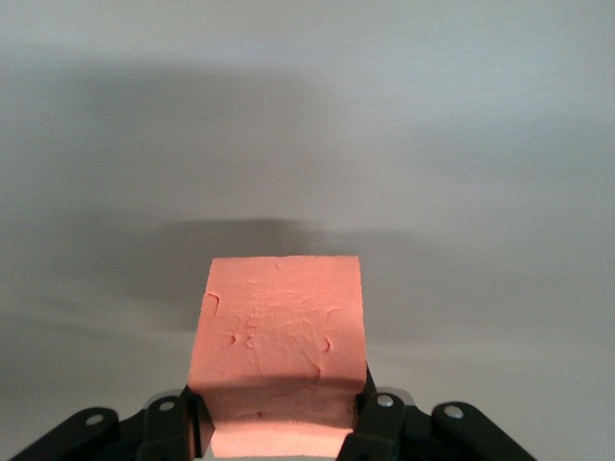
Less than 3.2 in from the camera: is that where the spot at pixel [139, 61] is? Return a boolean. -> False
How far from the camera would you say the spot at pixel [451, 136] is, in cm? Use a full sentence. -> From the lens, the spot at pixel [451, 136] is about 20.7 cm away.
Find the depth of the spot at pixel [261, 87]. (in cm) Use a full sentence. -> The depth of the spot at pixel [261, 87] is 19.6 cm.
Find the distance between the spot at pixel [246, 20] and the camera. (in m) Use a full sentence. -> The camera is separated from the spot at pixel [246, 20] by 0.185 m.
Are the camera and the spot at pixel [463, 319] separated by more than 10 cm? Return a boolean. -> True
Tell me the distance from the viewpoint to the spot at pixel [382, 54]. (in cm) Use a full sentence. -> The spot at pixel [382, 54] sits 19.1 cm from the camera.
